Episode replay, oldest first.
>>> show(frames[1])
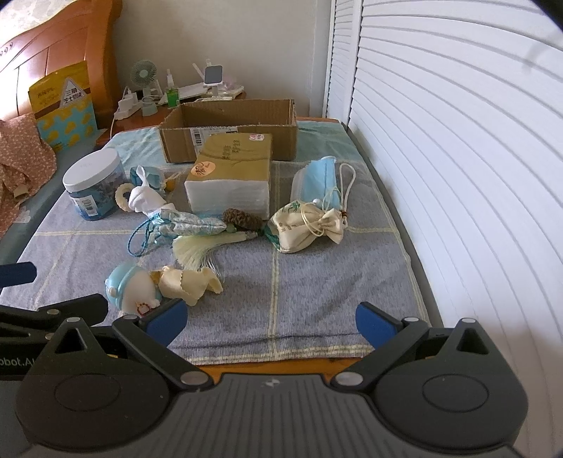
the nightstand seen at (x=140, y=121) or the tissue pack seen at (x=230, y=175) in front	tissue pack
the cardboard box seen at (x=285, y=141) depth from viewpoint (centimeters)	38.1
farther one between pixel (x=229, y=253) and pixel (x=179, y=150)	pixel (x=179, y=150)
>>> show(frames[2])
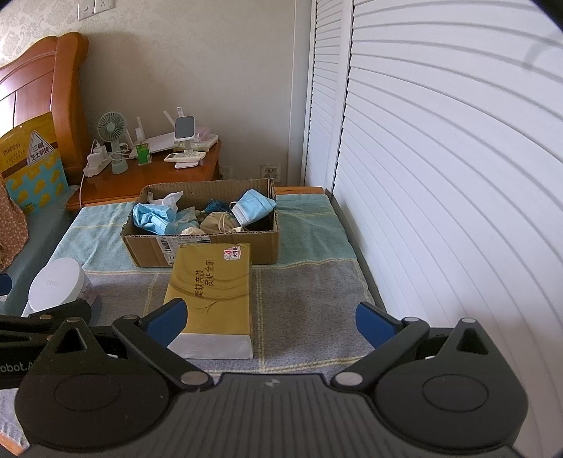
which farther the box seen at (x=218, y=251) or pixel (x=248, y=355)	box seen at (x=218, y=251)
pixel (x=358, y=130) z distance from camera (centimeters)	38.9
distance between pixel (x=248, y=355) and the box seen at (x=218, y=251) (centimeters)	12.6
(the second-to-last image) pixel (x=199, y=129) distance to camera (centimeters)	36.6
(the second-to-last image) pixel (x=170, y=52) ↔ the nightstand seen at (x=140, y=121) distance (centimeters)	37.2
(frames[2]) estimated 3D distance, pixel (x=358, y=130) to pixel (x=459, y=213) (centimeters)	25.9
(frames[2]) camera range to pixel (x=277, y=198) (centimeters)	50.5
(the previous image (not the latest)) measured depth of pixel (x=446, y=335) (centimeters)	7.3
